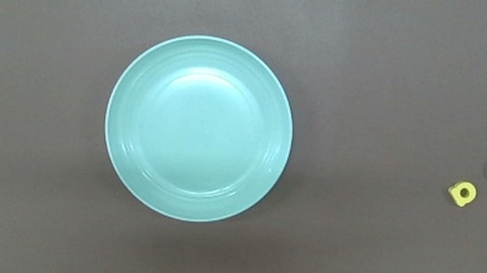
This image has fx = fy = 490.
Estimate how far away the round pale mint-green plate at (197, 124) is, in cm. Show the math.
True size ≈ 19.6 cm
Edges: (198, 36), (198, 221)
Apparent size = 221 − 36 = 185 px
Depth = focal length × true size ÷ apparent size = 490 × 19.6 ÷ 185 = 51.9 cm
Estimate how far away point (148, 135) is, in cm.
53.4
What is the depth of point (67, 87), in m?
0.53
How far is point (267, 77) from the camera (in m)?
0.51
